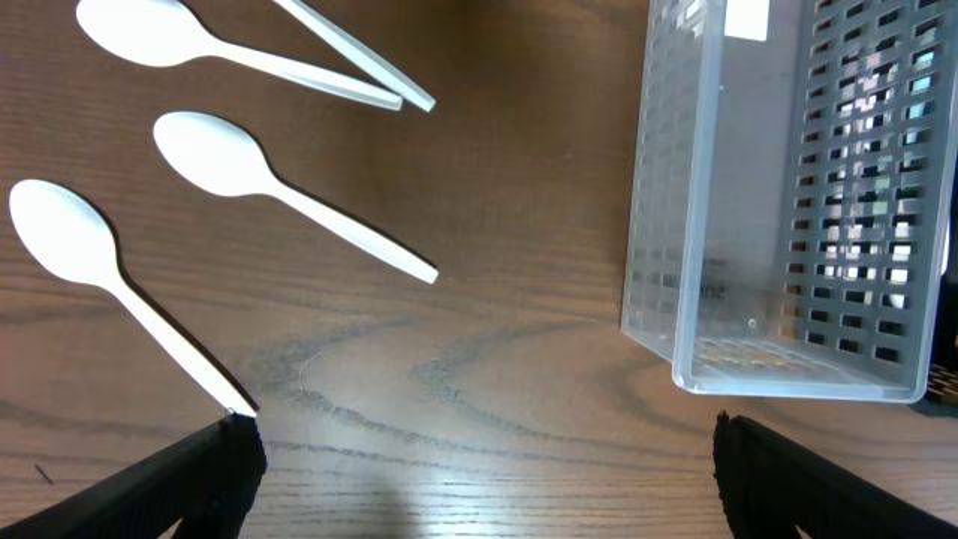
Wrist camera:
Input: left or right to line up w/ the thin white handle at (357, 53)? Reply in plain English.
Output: It's left for the thin white handle at (357, 53).
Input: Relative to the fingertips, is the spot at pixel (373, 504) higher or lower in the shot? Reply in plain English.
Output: The spot at pixel (373, 504) is lower in the shot.
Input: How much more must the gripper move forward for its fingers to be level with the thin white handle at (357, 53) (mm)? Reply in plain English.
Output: Estimated 220 millimetres.
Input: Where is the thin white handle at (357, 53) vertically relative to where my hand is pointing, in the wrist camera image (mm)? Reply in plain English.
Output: Shift 62 millimetres up to line up.
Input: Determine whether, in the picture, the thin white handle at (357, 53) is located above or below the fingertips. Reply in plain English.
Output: The thin white handle at (357, 53) appears above the fingertips in the picture.
